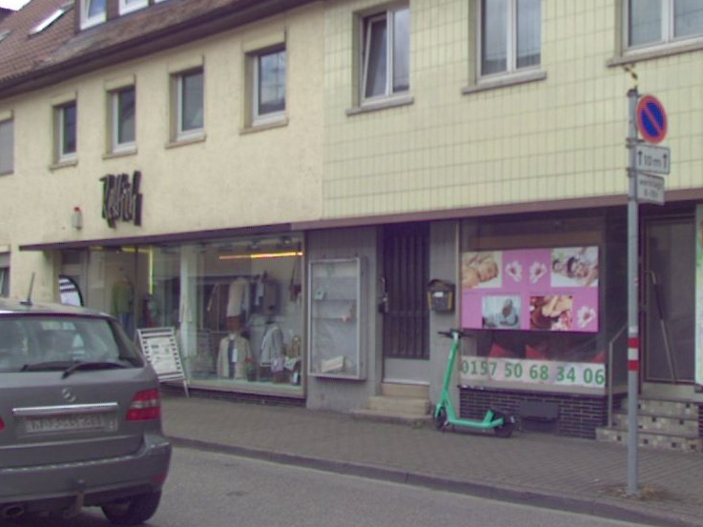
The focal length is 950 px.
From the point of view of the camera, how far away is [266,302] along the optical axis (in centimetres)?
1585

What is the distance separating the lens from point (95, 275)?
58.8 feet

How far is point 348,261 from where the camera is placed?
1279 centimetres

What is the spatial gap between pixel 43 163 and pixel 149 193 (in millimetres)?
3853

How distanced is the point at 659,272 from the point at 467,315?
7.52ft

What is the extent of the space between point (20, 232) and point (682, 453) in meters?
14.7

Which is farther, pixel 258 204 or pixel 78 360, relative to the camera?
pixel 258 204

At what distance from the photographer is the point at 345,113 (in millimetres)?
13074

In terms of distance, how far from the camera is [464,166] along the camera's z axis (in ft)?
38.2

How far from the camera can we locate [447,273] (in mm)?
11737

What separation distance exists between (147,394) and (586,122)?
656 centimetres

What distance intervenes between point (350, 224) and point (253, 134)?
3.04 m

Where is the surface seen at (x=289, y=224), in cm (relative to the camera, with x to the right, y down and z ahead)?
(-89, -55, 1386)

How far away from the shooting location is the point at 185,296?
732 inches

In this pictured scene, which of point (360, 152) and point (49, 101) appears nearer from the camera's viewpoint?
point (360, 152)

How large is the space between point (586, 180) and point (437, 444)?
10.8 feet

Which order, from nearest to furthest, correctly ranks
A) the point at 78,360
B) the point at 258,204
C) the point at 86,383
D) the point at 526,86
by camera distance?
the point at 86,383 → the point at 78,360 → the point at 526,86 → the point at 258,204

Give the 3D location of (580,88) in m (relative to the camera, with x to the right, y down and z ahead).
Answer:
(2.54, -1.89, 10.49)

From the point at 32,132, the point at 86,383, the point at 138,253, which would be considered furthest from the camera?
the point at 32,132

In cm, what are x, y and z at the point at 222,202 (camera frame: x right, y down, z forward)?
(-199, -92, 1496)

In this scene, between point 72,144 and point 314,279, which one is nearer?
point 314,279

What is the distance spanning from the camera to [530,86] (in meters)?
11.0

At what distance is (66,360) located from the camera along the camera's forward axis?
7.07m
